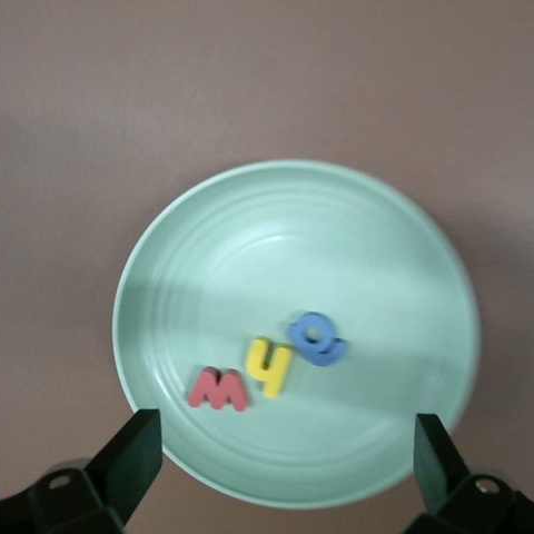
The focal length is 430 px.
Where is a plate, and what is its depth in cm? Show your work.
Position in the image: (272, 241)
Edge pixels: (174, 460), (415, 206)
Span in the image = √((415 - 174)² + (460 - 206)²) = 350 px
True span ≈ 20.0 cm
Depth = focal length × true span / span in the image = 430 × 20.0 / 350 = 24.6 cm
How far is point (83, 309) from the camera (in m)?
0.27
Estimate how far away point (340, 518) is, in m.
0.28
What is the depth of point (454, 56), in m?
0.23
